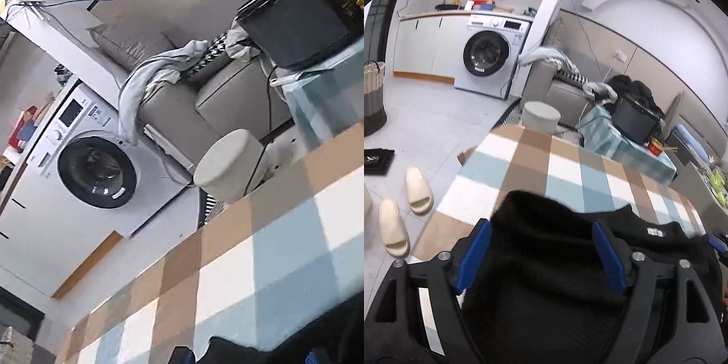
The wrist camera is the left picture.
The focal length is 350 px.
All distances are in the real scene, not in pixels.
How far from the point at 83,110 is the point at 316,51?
57.23 inches

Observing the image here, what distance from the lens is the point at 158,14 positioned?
217.1 cm

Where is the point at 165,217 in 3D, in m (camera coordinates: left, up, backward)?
(0.100, -0.217, -2.092)

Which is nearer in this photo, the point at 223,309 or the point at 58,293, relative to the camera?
the point at 223,309

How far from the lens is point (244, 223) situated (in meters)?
0.34

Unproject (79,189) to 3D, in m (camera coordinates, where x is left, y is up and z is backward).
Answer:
(0.672, -0.026, -2.193)

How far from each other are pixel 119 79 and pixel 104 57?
0.18 m

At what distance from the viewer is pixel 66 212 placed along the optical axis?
246.6 centimetres

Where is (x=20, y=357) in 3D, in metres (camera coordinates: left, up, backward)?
(0.825, -0.764, -1.378)

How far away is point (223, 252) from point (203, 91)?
1.41m

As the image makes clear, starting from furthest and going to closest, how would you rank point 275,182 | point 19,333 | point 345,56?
1. point 19,333
2. point 345,56
3. point 275,182

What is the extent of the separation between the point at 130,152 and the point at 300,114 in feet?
4.38

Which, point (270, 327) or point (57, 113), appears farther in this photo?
point (57, 113)

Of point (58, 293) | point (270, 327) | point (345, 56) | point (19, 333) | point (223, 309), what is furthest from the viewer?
point (58, 293)

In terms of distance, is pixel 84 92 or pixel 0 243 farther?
pixel 0 243

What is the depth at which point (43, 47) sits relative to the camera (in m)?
1.76

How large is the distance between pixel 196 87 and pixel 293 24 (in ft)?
3.28

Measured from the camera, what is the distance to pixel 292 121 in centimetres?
149.9

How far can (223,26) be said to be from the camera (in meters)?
2.10

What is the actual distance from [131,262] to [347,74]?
1.71 m

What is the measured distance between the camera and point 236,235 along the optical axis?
339 millimetres

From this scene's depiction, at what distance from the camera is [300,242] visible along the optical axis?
0.26 m

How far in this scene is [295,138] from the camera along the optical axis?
1.35 m
